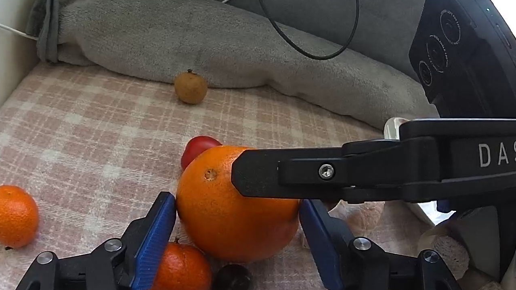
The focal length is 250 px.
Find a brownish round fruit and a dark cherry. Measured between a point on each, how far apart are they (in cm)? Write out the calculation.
Brownish round fruit: at (190, 87), depth ≈ 20.5 cm
Dark cherry: at (231, 282), depth ≈ 11.3 cm
Gap across the image ≈ 12.3 cm
Depth gap = 20.5 − 11.3 = 9.2 cm
Total distance = √(gap across the image² + depth gap²) = √(12.3² + 9.2²) = 15.4 cm
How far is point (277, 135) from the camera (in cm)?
22.8
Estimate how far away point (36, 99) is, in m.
0.16
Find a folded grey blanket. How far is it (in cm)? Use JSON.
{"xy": [202, 24], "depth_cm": 22.4}
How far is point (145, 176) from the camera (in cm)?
15.8
